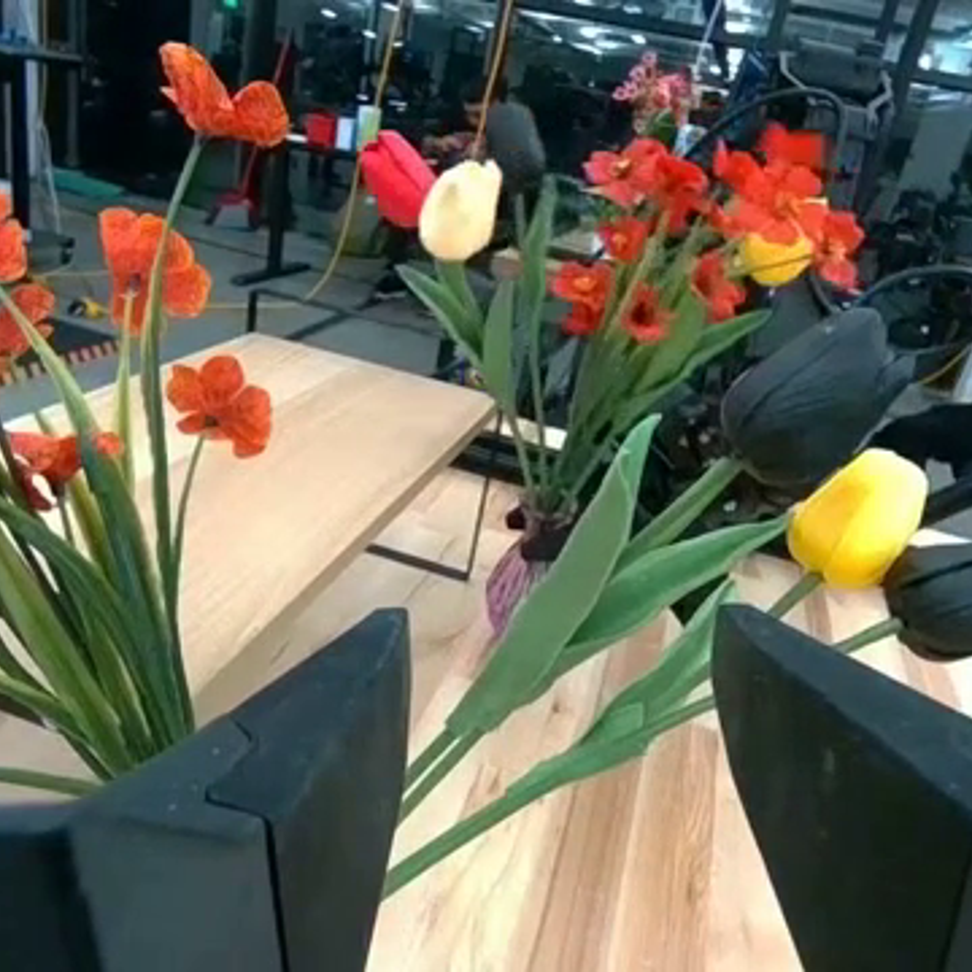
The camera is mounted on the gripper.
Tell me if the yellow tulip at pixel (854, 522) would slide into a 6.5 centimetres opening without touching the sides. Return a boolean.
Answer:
true
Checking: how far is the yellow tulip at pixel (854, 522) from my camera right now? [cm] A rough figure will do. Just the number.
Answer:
27
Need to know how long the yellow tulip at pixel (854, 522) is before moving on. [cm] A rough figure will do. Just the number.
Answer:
4
